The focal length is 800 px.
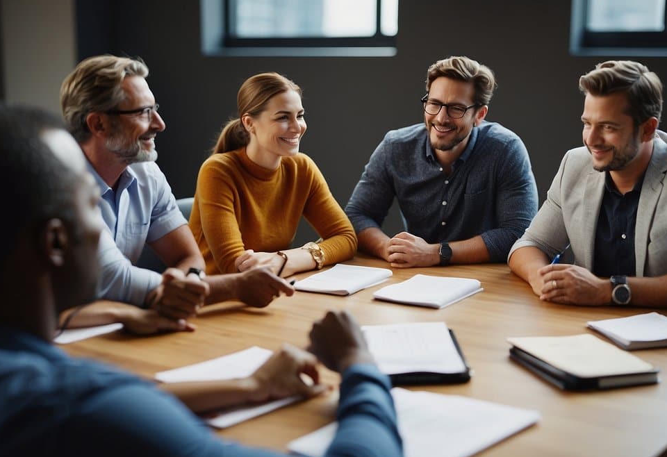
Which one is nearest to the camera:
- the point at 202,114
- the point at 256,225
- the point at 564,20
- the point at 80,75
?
the point at 80,75

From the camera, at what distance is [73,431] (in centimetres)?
75

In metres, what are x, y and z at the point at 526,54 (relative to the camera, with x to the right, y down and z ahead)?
(0.90, -0.81, 3.77)

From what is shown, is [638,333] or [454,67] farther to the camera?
[454,67]

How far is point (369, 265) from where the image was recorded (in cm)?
258

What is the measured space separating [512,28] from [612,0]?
18.1 inches

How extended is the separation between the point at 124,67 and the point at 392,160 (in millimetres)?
1130

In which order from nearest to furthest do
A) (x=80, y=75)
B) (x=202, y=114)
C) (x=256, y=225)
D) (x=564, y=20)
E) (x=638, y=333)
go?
(x=638, y=333) < (x=80, y=75) < (x=256, y=225) < (x=564, y=20) < (x=202, y=114)

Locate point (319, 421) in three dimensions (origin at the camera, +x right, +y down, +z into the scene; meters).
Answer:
(-0.02, 0.31, 1.27)

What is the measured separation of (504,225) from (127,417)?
7.18 ft

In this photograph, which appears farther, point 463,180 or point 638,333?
point 463,180

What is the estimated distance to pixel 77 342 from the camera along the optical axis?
169cm

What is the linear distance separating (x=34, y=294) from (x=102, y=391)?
0.15 metres

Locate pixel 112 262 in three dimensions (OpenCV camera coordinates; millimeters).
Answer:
(-531, 82, 1908)

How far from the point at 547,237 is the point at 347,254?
0.64m

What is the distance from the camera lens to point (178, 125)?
4920 millimetres

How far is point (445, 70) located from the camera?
2.89 meters

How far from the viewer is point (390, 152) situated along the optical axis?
3059 mm

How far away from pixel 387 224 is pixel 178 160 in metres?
1.48

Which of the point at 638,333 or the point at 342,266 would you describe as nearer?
the point at 638,333

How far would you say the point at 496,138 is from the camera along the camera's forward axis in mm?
2959

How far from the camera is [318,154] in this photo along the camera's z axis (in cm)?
449

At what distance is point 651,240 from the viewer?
86.9 inches
